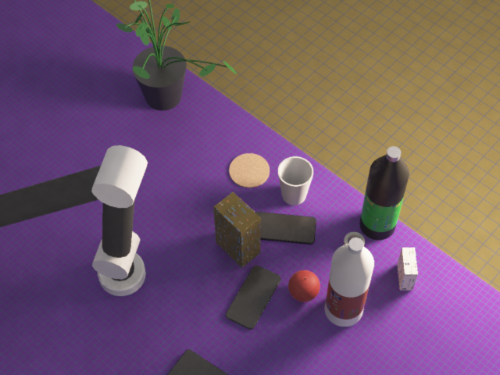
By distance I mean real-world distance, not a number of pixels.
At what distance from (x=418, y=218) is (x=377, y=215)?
0.944 m

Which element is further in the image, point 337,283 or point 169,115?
point 169,115

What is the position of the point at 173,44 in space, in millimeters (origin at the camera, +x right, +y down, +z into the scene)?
(-284, -532, 3431)

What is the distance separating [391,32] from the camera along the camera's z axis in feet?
11.348

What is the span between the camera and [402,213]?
3036mm

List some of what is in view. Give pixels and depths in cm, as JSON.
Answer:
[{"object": "phone", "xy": [287, 228], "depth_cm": 222.3}, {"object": "cup", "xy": [294, 176], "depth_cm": 226.7}]

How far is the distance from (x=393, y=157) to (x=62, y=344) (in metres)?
0.850

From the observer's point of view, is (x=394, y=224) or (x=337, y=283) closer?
(x=337, y=283)

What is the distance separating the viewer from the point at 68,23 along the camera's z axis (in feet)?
8.496

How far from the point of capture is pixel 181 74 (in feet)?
7.646

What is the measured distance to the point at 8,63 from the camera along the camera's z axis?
8.245 feet

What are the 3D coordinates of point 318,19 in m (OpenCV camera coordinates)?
(0.260, -0.637, 3.494)

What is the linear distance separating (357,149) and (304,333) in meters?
1.209

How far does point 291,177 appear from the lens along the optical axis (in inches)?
89.38

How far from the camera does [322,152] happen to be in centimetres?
316.8

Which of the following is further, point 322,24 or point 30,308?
point 322,24

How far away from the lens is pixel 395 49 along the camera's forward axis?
3.414 metres

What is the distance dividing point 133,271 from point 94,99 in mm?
551
